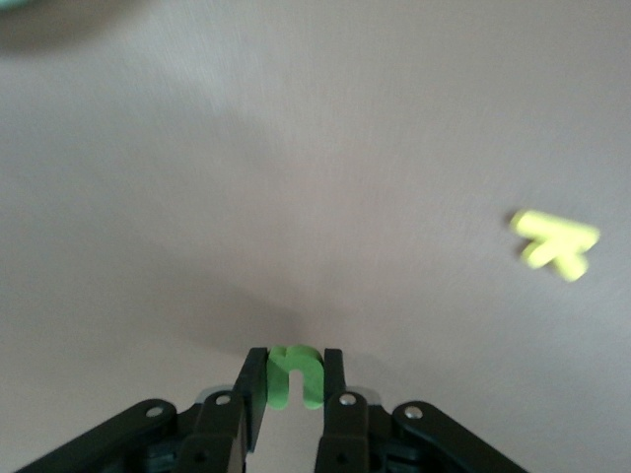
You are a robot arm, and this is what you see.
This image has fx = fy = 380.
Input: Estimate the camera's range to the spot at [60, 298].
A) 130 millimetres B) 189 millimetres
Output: B)
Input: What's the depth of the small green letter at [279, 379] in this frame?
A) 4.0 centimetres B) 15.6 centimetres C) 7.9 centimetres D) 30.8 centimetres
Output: B)
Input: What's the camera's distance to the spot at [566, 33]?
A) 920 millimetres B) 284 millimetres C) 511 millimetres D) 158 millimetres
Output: D)
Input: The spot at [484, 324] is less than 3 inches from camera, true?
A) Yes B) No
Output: B)
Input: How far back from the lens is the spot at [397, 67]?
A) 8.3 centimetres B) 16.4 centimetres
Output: B)
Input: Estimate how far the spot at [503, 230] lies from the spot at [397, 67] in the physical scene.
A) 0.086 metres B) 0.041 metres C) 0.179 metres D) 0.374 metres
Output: A)
